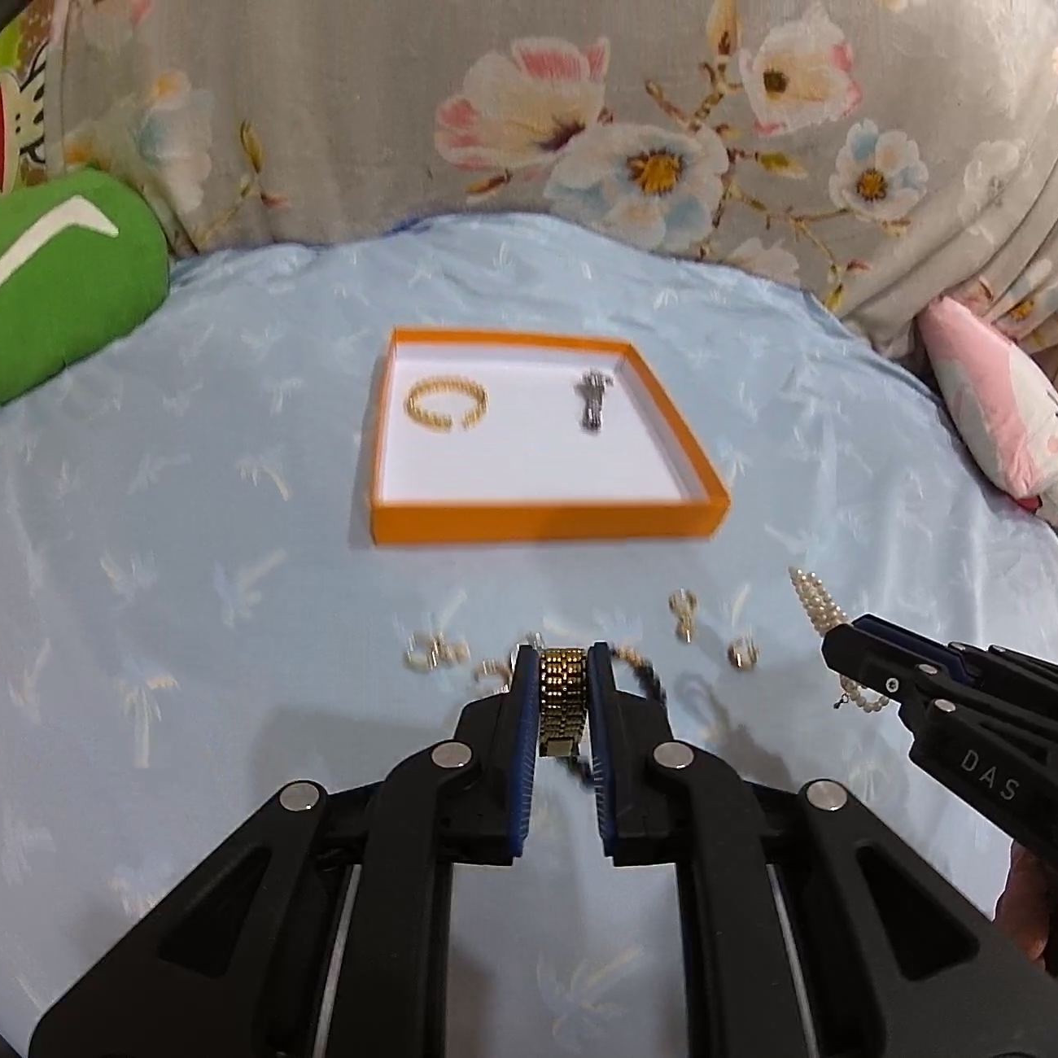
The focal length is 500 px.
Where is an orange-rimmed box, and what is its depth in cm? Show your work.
Location: (527, 472)
Endpoints: (377, 436), (693, 436)
Apparent size = 693 - 377 = 316 px
True size ≈ 21.8 cm
Distance = focal length · true size / apparent size = 500 · 21.8 / 316 = 34.5 cm
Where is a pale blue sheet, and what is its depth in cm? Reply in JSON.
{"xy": [161, 618], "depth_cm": 19.3}
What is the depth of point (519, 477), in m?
0.320
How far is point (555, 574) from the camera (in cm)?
27.1
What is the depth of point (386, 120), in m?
0.386
